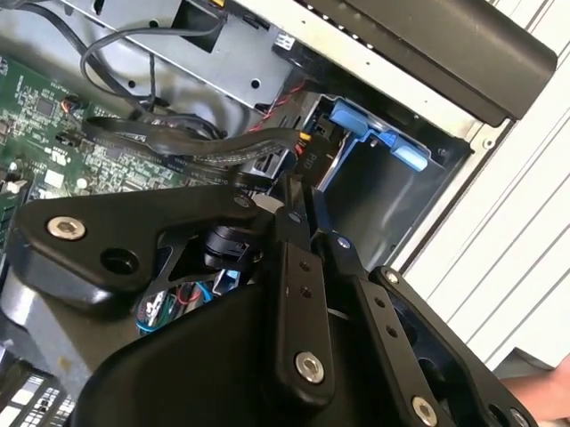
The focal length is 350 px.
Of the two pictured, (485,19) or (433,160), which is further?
(433,160)

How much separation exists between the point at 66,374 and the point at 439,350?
0.090 meters

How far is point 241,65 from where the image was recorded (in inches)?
7.84

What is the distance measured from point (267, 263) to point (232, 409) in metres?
0.044

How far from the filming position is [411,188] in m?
0.186

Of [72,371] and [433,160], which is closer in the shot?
[72,371]

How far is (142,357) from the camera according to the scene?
2.42 inches

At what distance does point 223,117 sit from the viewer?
0.297m

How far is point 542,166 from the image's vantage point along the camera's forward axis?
0.319 meters

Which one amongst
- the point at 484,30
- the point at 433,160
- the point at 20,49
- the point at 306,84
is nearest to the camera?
the point at 484,30

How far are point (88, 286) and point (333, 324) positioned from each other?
0.058 metres

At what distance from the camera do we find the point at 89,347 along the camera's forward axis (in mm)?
63

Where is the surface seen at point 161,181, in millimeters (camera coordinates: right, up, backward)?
(-104, 26, -301)

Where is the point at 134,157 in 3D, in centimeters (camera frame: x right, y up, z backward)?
(-12.4, 4.5, -29.3)

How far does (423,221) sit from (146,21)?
0.178 meters

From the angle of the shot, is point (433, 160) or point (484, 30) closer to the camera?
point (484, 30)

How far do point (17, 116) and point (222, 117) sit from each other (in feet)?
0.536

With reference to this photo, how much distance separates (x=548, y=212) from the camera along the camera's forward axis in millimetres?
335

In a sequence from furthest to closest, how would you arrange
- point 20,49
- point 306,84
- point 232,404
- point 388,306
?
point 20,49, point 306,84, point 388,306, point 232,404

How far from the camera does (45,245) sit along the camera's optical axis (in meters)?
0.066

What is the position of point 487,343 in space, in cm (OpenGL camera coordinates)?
(22.9, -14.9, -39.3)

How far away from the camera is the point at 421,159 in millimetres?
155

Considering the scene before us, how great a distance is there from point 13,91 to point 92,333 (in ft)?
0.977
